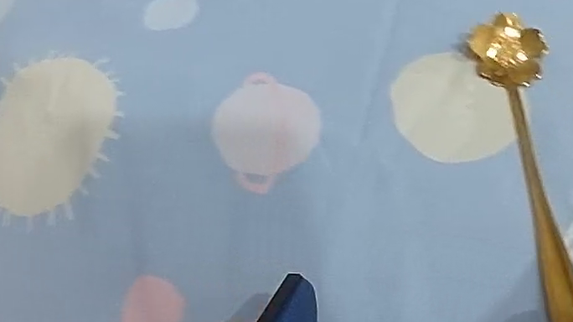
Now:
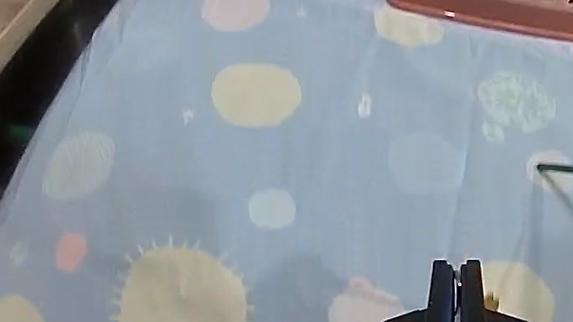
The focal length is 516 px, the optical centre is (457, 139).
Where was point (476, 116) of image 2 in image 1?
out of view
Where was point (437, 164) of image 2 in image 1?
out of view
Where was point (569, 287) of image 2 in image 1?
[552, 85]
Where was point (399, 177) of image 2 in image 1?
out of view
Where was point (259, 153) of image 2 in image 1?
out of view
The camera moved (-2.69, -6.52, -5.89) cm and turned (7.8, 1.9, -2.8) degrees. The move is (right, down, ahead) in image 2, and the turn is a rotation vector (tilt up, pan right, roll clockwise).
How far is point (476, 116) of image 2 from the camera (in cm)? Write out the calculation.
In image 1: out of view, so can't triangulate
Depth: about 30.7 cm
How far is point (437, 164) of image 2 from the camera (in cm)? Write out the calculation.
In image 1: out of view, so can't triangulate
Depth: about 27.7 cm
